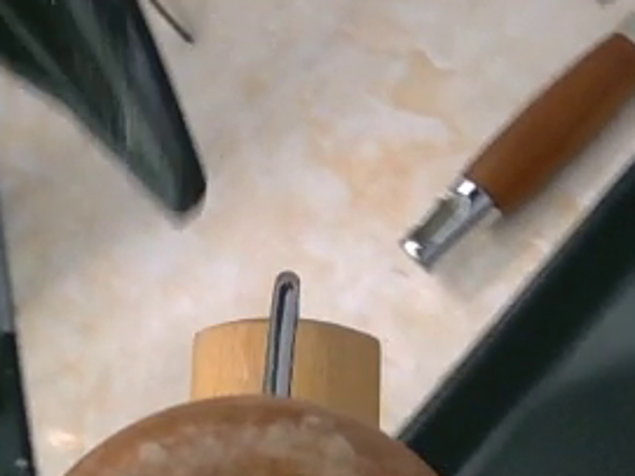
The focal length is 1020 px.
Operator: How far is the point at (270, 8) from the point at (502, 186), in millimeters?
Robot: 210 millimeters
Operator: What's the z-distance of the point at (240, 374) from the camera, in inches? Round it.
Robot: 7 inches
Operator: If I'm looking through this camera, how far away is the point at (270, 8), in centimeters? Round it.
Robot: 54 centimeters
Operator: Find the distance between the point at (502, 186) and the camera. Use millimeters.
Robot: 379 millimeters
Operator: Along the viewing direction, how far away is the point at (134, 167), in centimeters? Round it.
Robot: 16 centimeters
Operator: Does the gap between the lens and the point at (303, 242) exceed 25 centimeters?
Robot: yes
